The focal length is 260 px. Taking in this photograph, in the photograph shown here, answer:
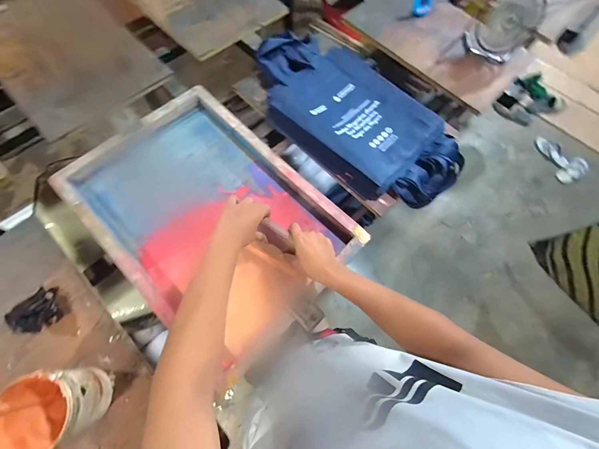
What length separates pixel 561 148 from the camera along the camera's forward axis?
80.72 inches

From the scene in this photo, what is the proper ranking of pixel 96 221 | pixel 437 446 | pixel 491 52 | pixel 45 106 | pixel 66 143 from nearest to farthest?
pixel 437 446
pixel 96 221
pixel 45 106
pixel 491 52
pixel 66 143

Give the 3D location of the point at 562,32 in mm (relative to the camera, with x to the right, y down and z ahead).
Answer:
(1157, -845, 1163)

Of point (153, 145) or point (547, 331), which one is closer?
point (153, 145)

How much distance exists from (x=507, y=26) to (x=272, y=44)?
77.1 centimetres

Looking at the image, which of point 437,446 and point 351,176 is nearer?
point 437,446

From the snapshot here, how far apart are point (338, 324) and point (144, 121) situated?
4.001 ft

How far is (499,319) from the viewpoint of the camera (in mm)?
1776

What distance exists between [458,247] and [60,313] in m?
2.03

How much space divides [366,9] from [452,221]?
142.9cm

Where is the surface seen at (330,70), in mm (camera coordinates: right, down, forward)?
(96, -485, 832)

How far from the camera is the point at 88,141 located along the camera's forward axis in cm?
193.4

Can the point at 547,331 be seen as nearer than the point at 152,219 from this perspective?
No

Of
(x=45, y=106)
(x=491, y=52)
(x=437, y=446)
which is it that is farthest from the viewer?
(x=491, y=52)

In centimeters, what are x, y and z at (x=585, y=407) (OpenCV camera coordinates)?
(24.2, 15.5, 22.3)

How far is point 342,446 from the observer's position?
252mm

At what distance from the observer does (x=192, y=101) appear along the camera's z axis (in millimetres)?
760

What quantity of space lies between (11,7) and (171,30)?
0.58 meters

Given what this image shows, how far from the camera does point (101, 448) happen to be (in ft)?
1.63

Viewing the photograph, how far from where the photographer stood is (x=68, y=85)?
842 mm

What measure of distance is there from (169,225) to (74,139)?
6.088ft

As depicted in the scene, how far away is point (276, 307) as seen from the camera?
0.62m

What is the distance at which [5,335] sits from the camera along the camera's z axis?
0.56 m
